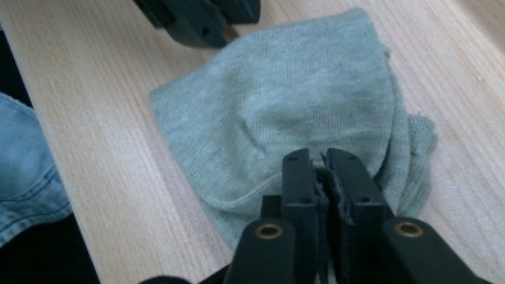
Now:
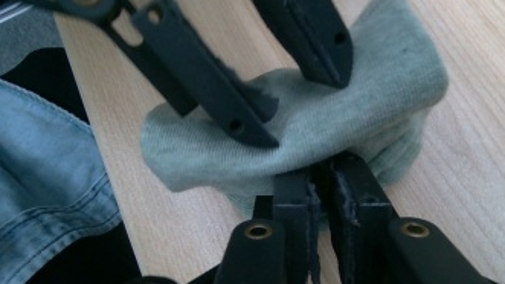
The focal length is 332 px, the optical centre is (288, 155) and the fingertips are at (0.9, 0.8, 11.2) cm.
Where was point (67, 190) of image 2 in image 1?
[17, 178]
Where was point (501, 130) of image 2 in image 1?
[441, 119]
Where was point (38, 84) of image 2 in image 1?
out of view
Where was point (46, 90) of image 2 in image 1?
out of view
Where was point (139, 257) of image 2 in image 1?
[92, 252]
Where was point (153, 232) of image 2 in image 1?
[105, 225]
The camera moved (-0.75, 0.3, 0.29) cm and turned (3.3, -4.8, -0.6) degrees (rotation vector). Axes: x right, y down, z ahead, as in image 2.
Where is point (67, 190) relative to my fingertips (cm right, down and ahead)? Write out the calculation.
Match in image 1: (17, 178)
Lens distortion: small
With the camera's turn undone = (17, 178) rotated by (-3.3, 4.8, 0.6) degrees = (59, 193)
Parallax in x = 59 - 67 = -8 px, too small to triangulate
Estimated depth: about 20.6 cm
Right of the camera = (x - centre x) * depth / focal length = (67 - 288) * 20.6 / 332 = -13.7 cm
Down from the camera = (y - centre y) * depth / focal length = (190 - 155) * 20.6 / 332 = 2.2 cm
From the fingertips = (right, down, depth) - fingertips = (-13.7, 2.2, 20.6) - (0.9, 0.8, 11.2) = (-14.6, 1.4, 9.4) cm
Between the fingers? no
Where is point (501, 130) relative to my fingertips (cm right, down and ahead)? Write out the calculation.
Match in image 1: (441, 119)
Lens distortion: small
With the camera's turn undone = (441, 119) rotated by (-3.3, 4.8, 0.6) degrees = (476, 139)
Parallax in x = 476 - 501 = -25 px
Pixels from centre = 476 - 288 = 188 px
Depth = (focal length * move right - pixels from centre * move ahead) / parallax = (332 * (-0.75) - 188 * 0.29) / (-25) = (-249 - 54.52) / (-25) = -303.52 / (-25) = 12.1 cm
Right of the camera = (x - centre x) * depth / focal length = (501 - 288) * 12.1 / 332 = 7.8 cm
Down from the camera = (y - centre y) * depth / focal length = (130 - 155) * 12.1 / 332 = -0.9 cm
From the fingertips = (right, down, depth) - fingertips = (7.8, -0.9, 12.1) - (0.9, 0.8, 11.2) = (6.9, -1.7, 0.9) cm
Between the fingers? no
